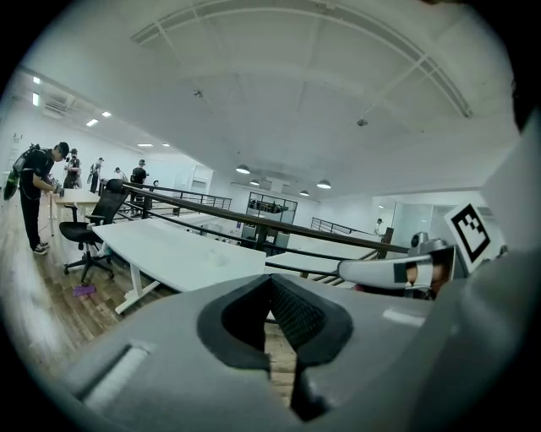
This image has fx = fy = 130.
(1) How far is pixel 271,234 from where the picture was taken in inches? Tell me briefly.
Solution: I'd say 312.1 in.
(2) Guess how far pixel 350,251 is from the lens. (Unit: inches) Tell me briefly.
Solution: Around 101.7 in.
(3) From the camera, how far is pixel 264,231 in inches? Tell me briefly.
Solution: The camera is 44.0 in from pixel 264,231.
(4) If you stretched a string from pixel 350,251 straight to pixel 248,215, how long would it be in inches? Tell me briefly.
Solution: 104.0 in or so.
(5) Tell which is farther away: pixel 155,254 or pixel 248,215. Tell me briefly.
Solution: Pixel 248,215 is farther.
(6) Compared with pixel 208,136, is pixel 222,263 closer to the camera? (Y/N)
Solution: Y.
